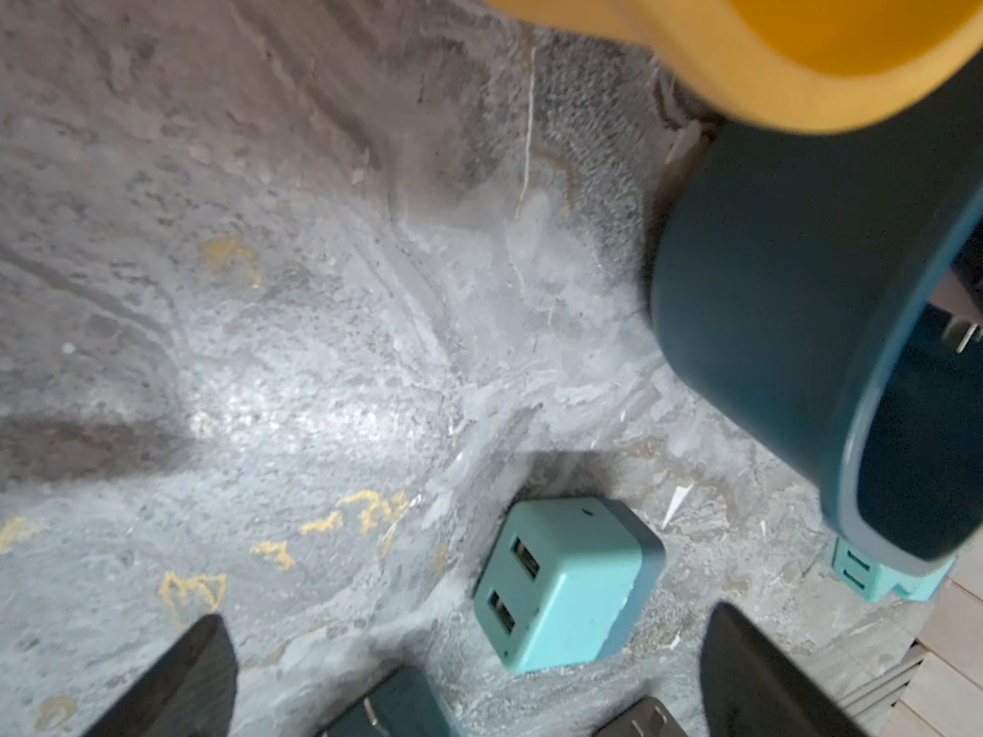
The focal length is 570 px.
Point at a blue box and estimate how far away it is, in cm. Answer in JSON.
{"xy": [574, 563], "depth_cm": 15.1}
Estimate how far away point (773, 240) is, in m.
0.118
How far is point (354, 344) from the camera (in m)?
0.121
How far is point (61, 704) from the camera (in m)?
0.118
